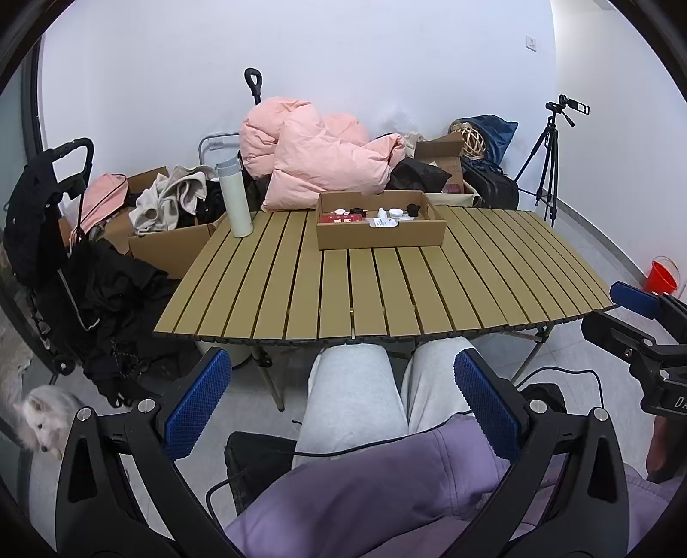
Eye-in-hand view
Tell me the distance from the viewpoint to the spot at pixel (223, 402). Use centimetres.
around 77.5 cm
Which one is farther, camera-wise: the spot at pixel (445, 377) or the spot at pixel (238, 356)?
the spot at pixel (238, 356)
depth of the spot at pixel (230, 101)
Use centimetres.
around 98.6 cm
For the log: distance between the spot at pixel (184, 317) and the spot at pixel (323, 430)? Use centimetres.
around 35.5 cm
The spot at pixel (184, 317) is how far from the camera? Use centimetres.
around 45.7 cm
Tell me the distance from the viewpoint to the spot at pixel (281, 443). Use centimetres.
around 29.5 cm
